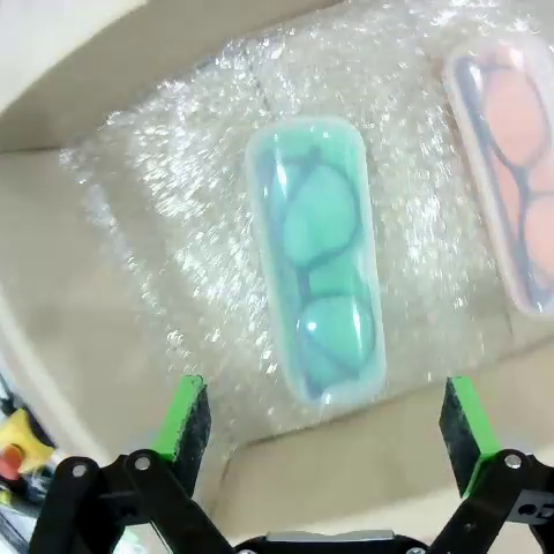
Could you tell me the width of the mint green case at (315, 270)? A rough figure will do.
Approx. 6 cm.
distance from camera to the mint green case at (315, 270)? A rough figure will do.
Approx. 22 cm.
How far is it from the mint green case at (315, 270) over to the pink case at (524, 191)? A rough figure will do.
Approx. 12 cm.
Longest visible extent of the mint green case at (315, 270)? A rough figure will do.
Approx. 17 cm.
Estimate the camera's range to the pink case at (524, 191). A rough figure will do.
Approx. 20 cm.
